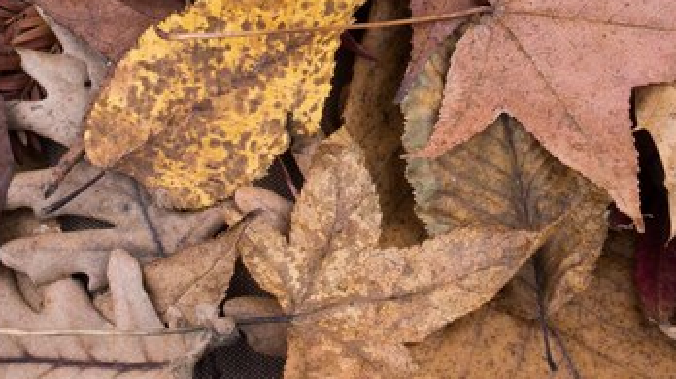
the leaf stem located at x=331, y=30 major axis length (cm)	8.4
depth to the leaf stem located at x=331, y=30 (cm)	50.8
